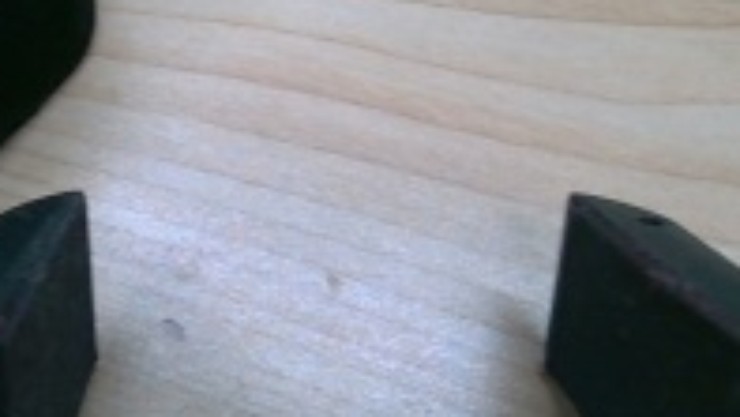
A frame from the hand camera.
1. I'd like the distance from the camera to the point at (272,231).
About 11.4 centimeters.
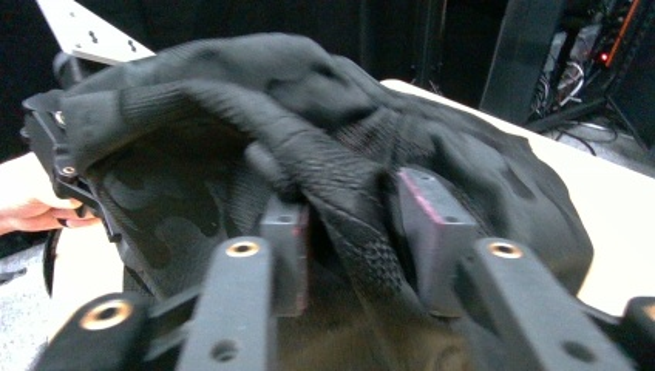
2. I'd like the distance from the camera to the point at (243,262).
About 6.8 centimeters.
